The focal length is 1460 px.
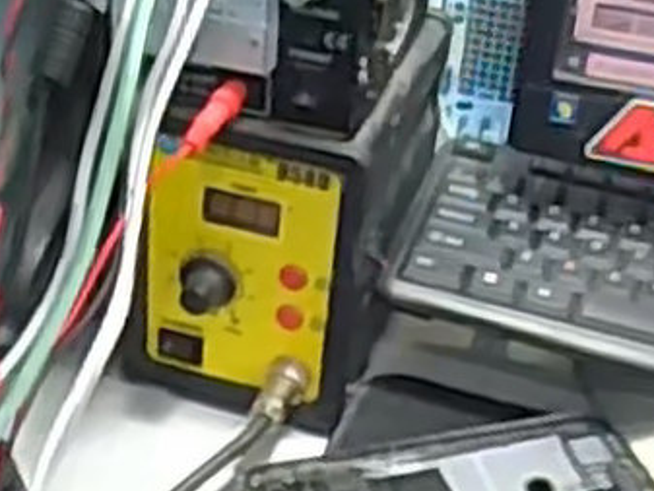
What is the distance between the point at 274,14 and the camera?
53.4cm

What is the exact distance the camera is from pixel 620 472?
594mm

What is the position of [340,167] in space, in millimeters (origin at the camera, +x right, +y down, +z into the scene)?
(5, -30, 560)

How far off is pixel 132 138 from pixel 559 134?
24.7cm

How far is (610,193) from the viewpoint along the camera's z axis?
680 millimetres

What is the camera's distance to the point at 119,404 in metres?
0.627

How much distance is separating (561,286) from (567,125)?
0.235 ft

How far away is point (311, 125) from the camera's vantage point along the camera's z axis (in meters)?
0.553

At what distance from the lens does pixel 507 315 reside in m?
0.617

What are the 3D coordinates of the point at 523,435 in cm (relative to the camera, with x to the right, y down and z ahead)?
(8.4, 8.1, 61.9)

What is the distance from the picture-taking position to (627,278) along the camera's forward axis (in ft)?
2.054

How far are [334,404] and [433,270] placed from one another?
72mm

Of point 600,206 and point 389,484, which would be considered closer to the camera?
point 389,484

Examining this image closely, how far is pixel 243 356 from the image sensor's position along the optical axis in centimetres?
61.8

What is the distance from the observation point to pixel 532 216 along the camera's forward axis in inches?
26.11

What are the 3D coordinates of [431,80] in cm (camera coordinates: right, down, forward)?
(4.8, -7.6, 66.6)

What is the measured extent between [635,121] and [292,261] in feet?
0.534

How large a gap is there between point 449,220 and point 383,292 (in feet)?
0.171

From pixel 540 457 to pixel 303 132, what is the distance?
173 mm

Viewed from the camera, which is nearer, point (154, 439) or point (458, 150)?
point (154, 439)
